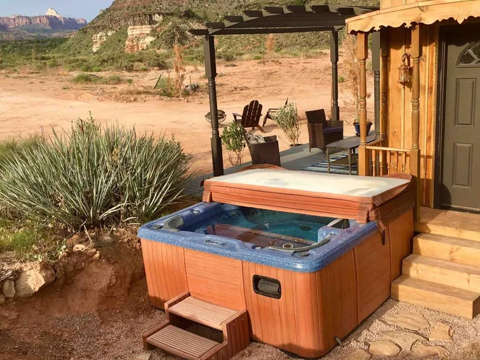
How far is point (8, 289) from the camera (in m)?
4.953
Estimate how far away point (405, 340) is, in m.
4.465
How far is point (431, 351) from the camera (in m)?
4.227
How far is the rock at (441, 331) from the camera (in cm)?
448.4
